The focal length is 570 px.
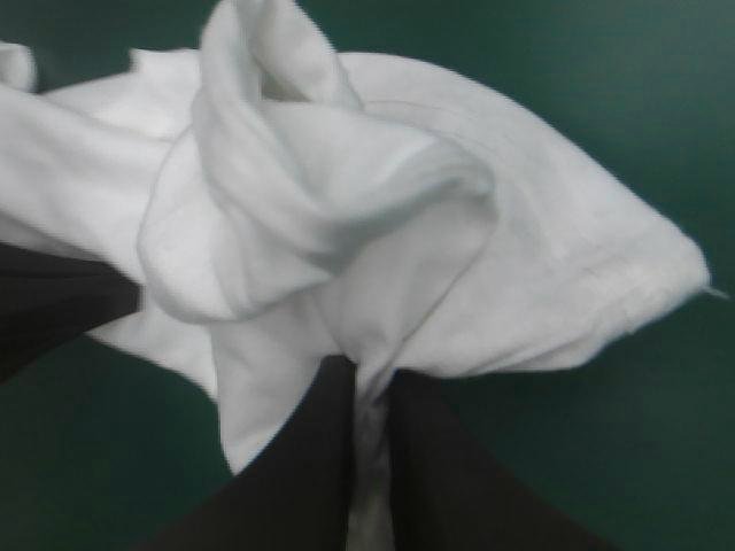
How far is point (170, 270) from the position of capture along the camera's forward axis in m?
0.142

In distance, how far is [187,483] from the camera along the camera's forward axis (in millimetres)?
281

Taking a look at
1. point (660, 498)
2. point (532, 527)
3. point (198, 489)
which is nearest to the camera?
point (532, 527)

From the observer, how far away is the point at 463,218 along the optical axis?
11.4cm

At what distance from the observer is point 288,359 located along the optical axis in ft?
0.441

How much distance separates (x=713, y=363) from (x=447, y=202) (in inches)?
4.12

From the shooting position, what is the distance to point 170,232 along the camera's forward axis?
0.469ft

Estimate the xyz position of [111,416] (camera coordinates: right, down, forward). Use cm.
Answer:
(-13.6, 9.0, 30.7)

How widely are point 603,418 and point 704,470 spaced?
0.098ft

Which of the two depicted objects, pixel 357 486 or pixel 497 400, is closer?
pixel 357 486

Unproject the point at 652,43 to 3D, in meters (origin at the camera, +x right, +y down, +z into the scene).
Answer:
(0.078, -0.056, 0.156)

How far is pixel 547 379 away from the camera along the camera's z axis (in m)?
0.186

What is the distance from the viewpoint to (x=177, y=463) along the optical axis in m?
0.283

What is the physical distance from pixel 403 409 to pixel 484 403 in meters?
0.111

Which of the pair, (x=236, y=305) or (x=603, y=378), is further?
(x=603, y=378)

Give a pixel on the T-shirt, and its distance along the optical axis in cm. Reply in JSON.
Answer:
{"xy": [379, 218], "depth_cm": 11.3}

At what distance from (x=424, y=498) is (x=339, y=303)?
5.8 cm

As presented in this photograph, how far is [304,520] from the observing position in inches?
2.53
